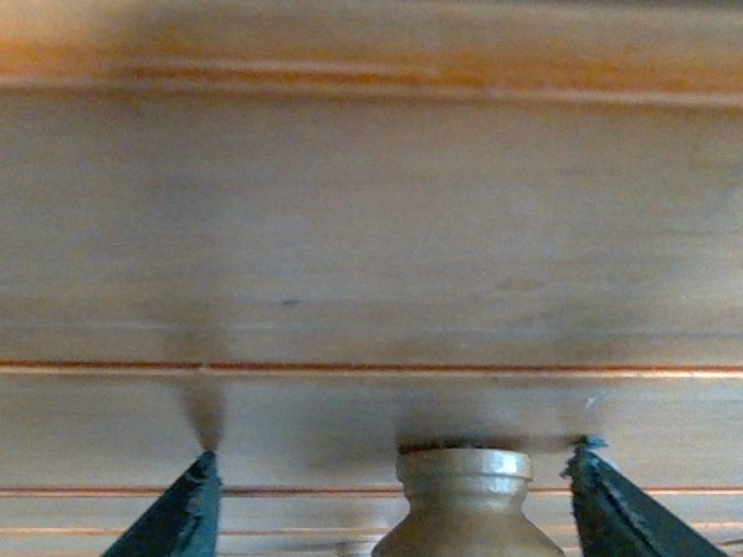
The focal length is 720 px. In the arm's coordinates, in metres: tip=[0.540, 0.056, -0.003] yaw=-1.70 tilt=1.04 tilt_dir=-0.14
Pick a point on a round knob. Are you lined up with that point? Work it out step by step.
Round knob: at (469, 534)
Where the gripper would land if lowered vertically: (381, 467)
Error right in the picture ≈ 0.010 m
Error up in the picture ≈ -0.011 m
Picture right, in the arm's axes = (cos(yaw), sin(yaw)) = (cos(-1.70), sin(-1.70)) = (-0.129, -0.992)
Picture up, in the arm's axes = (-sin(yaw), cos(yaw)) = (0.992, -0.129)
Move = error right × picture right + error up × picture up = 0.010 × (-0.129, -0.992) + (-0.011) × (0.992, -0.129) = (-0.012, -0.009) m
Goal = tip + move = (0.540, 0.056) + (-0.012, -0.009) = (0.528, 0.047) m
Distance to move = √((-0.012)² + (-0.009)²) = 0.015 m
Lined up (within 0.02 m)? 0.015 < 0.02, so yes
